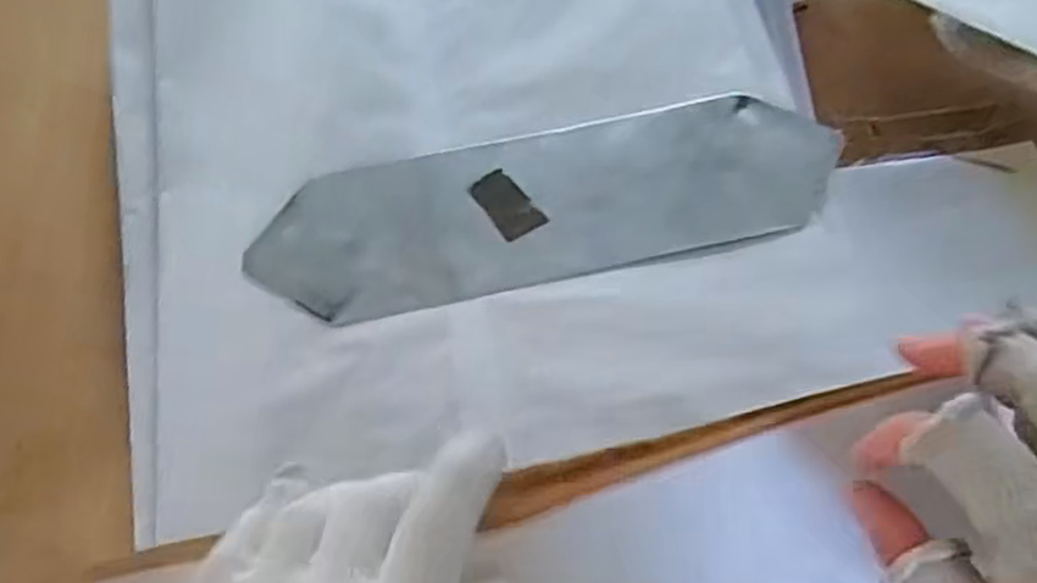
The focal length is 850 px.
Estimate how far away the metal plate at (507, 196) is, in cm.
48.5
